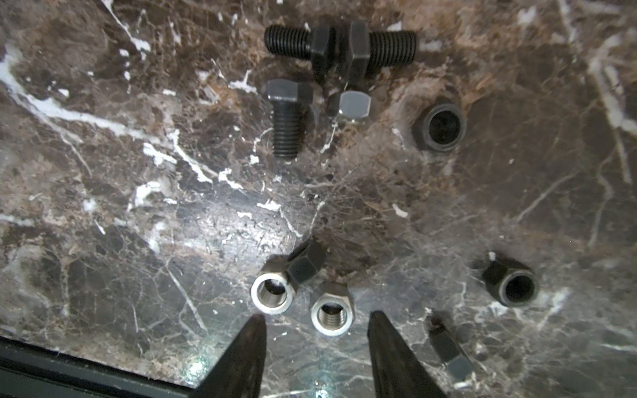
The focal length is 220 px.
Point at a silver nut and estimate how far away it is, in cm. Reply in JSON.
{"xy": [330, 304], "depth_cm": 13.4}
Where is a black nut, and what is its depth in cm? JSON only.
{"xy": [306, 260], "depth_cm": 11.1}
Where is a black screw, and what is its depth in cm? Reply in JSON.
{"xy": [290, 96], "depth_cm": 9.7}
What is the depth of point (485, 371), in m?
0.138
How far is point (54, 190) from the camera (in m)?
0.134
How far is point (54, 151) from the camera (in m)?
0.130
